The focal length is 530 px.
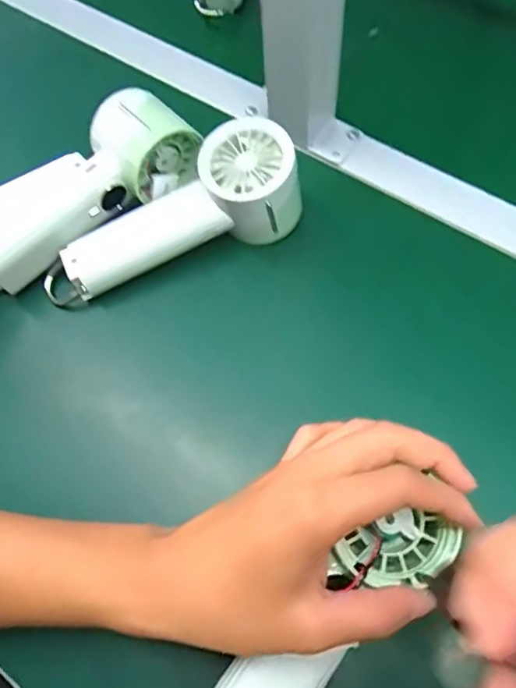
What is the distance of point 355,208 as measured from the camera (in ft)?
1.243

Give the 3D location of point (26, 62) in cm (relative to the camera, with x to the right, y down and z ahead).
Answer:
(-25.0, -30.3, 57.6)

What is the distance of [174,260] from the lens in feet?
1.231

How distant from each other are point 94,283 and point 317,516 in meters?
0.230

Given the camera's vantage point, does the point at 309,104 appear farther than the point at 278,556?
Yes

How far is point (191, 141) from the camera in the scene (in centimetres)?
38.2

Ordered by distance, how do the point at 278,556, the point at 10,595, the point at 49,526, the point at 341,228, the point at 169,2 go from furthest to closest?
the point at 169,2 > the point at 341,228 > the point at 49,526 > the point at 10,595 > the point at 278,556

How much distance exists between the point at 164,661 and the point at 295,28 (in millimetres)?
403

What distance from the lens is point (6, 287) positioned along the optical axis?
377mm

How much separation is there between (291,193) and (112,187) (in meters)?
0.123

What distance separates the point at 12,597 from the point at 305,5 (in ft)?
1.250

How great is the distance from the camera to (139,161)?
1.169ft

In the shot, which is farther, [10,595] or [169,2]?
[169,2]

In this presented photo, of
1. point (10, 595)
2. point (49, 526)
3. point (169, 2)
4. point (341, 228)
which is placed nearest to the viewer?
point (10, 595)

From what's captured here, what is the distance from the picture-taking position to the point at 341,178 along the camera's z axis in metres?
0.366

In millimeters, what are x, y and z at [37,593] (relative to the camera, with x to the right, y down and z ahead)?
(-100, 113, 243)

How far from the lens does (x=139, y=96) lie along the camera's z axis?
357 mm

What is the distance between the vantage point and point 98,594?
23.8 cm

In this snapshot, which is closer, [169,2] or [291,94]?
[291,94]

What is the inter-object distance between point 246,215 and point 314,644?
9.65 inches

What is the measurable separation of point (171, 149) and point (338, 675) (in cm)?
34.7

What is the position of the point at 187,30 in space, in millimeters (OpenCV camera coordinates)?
(-91, -402, 687)

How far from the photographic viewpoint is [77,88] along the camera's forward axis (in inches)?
25.48
